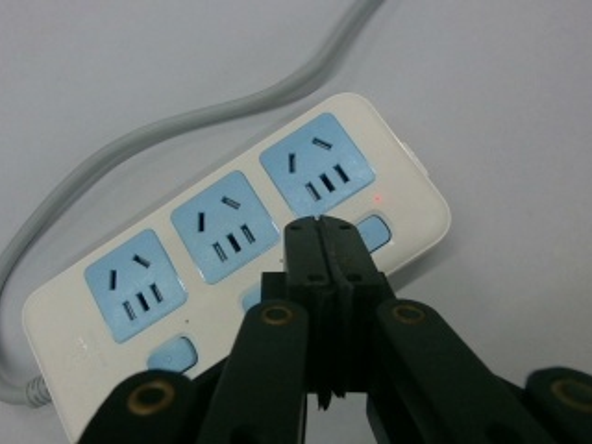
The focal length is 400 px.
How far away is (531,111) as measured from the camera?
0.18 m

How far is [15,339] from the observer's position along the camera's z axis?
189mm

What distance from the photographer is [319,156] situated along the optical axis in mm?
156

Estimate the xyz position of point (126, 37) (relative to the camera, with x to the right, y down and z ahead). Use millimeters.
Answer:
(-92, -100, 215)

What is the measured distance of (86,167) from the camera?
0.20 m

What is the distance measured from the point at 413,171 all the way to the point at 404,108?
51 millimetres

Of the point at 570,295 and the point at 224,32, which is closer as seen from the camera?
the point at 570,295

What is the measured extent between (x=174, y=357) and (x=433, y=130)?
146 mm

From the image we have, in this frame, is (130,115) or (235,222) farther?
(130,115)

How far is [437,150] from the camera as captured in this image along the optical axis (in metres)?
0.18

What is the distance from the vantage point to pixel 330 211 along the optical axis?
15.1 cm

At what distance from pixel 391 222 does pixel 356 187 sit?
1.8cm

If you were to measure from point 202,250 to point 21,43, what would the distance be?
0.592ft

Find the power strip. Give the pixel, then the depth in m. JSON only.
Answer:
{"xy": [235, 250], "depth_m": 0.152}

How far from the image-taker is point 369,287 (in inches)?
3.12

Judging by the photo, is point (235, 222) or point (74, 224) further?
point (74, 224)

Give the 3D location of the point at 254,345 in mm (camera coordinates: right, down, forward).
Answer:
(-7, 20, 64)

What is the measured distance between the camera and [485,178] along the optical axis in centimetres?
17.6
